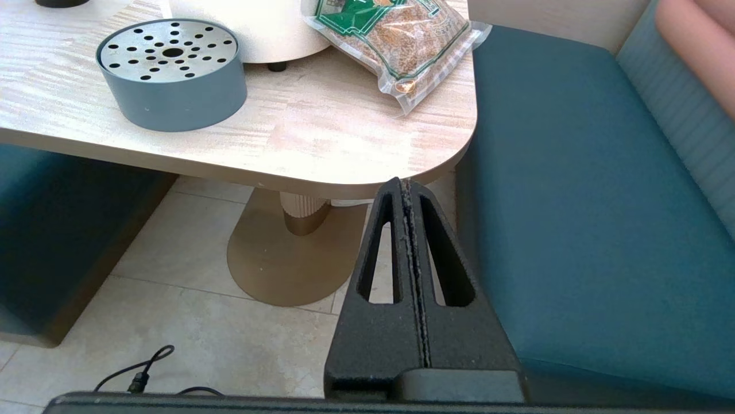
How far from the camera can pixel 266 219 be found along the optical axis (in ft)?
3.750

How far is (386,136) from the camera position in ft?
1.179

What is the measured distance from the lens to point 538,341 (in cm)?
57.3

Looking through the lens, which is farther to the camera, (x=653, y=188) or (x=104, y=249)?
(x=104, y=249)

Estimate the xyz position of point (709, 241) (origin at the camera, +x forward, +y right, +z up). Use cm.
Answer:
(73.1, 67.3, -6.6)

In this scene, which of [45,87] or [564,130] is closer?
[45,87]

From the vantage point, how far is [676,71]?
0.970 metres

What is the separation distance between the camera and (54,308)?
0.815 metres

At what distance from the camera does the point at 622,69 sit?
1182mm

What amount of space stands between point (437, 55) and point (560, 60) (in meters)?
0.960

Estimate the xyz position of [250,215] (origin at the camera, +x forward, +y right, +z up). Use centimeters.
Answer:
(115.2, -37.4, -2.1)

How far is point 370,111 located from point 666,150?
35.43 inches

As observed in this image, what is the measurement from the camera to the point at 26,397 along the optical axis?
2.667 ft

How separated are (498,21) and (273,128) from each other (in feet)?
3.912

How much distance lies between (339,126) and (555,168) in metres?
0.636

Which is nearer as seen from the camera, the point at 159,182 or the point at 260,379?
the point at 260,379

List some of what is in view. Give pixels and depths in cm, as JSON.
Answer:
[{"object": "tiled floor", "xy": [172, 322], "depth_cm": 93.5}]

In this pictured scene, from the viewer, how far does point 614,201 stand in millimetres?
773
